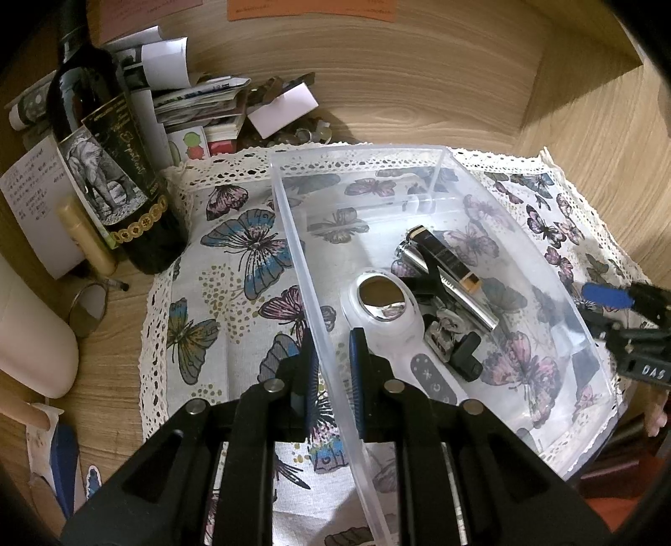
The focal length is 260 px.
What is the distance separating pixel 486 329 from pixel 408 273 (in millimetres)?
81

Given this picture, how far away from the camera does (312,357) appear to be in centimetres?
9.3

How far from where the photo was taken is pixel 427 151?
7.81 inches

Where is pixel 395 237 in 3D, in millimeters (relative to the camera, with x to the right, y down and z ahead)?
(55, -31, 232)

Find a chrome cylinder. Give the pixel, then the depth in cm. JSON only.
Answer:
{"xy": [470, 300], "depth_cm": 17.7}

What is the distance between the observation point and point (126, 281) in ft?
0.654

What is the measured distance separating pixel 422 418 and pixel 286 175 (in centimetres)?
17.8

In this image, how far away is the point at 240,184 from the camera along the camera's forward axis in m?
0.240

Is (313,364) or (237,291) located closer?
(313,364)

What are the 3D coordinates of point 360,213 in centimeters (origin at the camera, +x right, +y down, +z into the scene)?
(2.4, -5.6, 24.6)

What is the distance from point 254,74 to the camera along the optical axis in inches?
9.50

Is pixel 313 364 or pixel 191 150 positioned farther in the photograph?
pixel 191 150

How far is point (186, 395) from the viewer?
13.8 centimetres

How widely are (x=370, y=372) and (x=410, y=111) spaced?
0.386 metres

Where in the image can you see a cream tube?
(86,235)

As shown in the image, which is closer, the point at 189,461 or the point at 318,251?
the point at 189,461

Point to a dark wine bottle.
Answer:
(113, 168)

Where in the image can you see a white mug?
(29, 336)

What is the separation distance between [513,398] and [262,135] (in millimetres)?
336

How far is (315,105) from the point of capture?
23.7 centimetres

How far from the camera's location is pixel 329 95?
0.953 ft

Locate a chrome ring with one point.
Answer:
(384, 309)

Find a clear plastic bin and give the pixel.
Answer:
[294,235]
